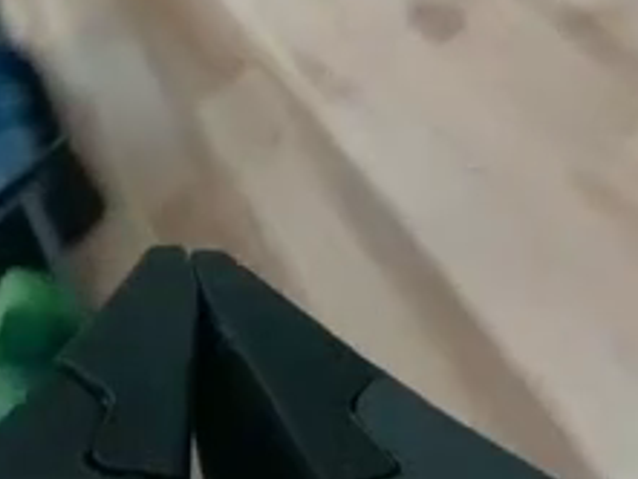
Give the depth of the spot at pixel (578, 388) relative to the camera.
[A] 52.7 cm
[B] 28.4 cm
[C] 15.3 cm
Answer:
[B]
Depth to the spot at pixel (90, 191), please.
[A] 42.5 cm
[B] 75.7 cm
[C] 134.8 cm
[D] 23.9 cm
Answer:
[A]
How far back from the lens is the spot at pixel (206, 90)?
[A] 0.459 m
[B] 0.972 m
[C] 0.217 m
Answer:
[A]
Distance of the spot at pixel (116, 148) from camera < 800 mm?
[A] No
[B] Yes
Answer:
[B]
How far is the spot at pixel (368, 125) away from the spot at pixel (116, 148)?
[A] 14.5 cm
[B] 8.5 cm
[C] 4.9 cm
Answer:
[A]
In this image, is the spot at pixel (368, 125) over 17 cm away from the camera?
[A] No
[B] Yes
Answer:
[B]
